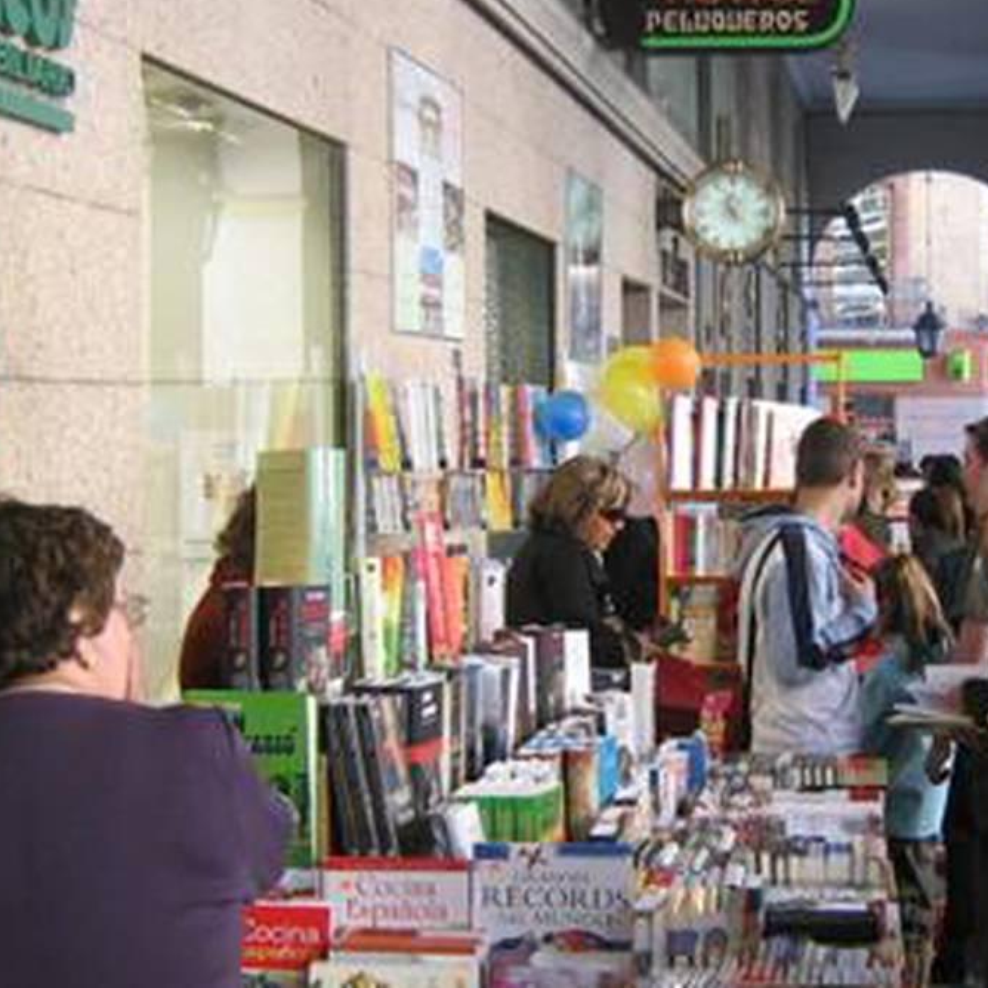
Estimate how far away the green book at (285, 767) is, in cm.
363.1
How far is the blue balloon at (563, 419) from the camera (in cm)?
856.2
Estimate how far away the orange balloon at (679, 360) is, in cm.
960.2
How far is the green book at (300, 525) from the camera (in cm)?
402.7
